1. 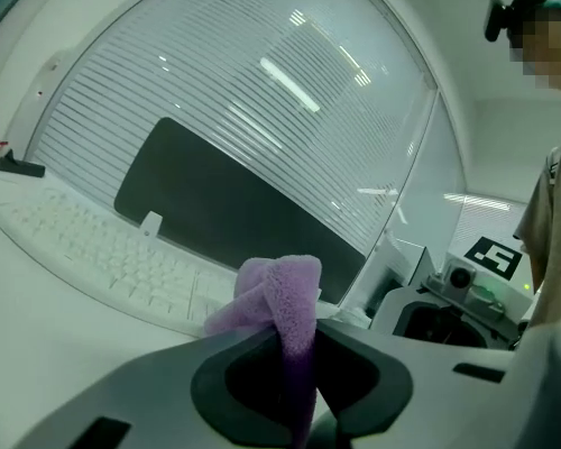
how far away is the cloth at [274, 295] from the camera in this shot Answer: 91 mm
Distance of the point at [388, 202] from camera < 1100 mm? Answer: Yes
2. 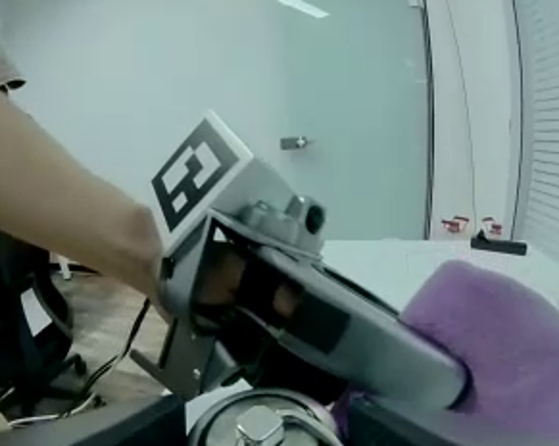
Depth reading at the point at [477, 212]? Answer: 1717 mm
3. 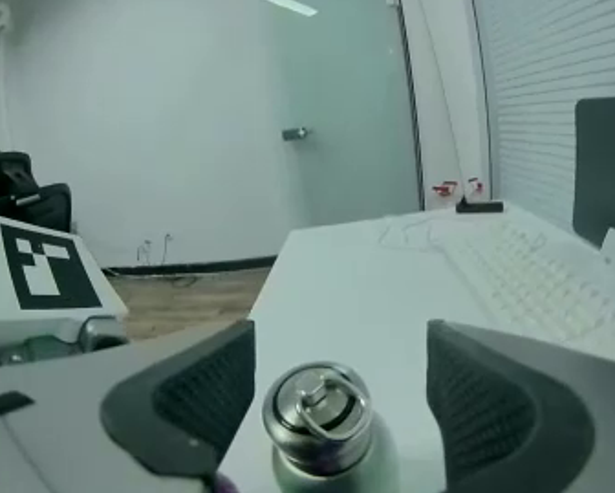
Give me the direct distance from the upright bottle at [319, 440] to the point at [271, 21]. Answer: 2081 mm
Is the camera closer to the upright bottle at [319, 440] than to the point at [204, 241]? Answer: Yes
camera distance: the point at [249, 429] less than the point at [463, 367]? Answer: No
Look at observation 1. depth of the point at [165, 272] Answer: 218 mm
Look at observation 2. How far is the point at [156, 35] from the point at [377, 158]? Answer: 1797 mm
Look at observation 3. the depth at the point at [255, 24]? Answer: 1499 mm
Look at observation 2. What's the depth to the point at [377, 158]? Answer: 1663 mm
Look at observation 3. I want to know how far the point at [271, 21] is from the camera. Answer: 1465 mm
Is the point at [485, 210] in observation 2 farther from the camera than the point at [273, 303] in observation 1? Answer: Yes
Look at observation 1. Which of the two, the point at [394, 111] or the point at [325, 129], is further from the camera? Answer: The point at [394, 111]
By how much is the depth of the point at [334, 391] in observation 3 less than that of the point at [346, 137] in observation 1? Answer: 428 mm
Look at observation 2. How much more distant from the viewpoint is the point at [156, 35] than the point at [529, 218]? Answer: 1298 mm
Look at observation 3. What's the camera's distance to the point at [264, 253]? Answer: 2245 mm
